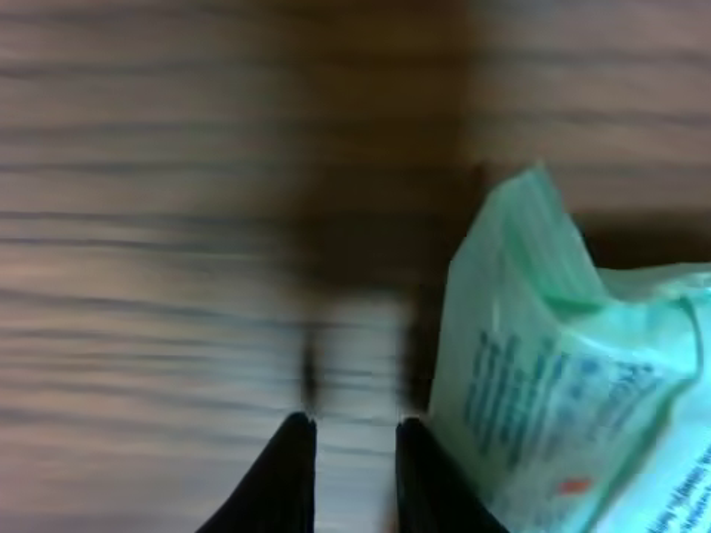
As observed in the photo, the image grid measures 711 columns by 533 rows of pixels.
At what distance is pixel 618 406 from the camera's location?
0.085 metres

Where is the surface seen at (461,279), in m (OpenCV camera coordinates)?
(0.019, 0.002, 0.087)

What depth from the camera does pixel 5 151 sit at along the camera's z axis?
81mm

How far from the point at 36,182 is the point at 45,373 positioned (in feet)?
0.138

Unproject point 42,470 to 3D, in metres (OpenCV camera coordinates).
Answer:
(-0.073, 0.048, 0.114)

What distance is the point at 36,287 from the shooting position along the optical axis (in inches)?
3.63

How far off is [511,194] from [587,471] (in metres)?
0.055

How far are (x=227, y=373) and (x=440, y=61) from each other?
7.2cm

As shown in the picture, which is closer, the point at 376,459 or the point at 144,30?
the point at 144,30

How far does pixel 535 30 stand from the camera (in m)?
0.071

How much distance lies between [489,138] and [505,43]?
1.4cm

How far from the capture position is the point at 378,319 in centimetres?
9.4

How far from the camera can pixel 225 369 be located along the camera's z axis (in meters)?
0.100

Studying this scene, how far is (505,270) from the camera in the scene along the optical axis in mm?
80

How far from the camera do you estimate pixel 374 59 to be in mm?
74

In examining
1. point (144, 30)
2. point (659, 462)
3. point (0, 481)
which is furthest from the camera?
point (0, 481)

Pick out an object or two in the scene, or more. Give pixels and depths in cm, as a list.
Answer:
- packet [609,400]: 8.4 cm

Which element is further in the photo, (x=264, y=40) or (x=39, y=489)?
(x=39, y=489)
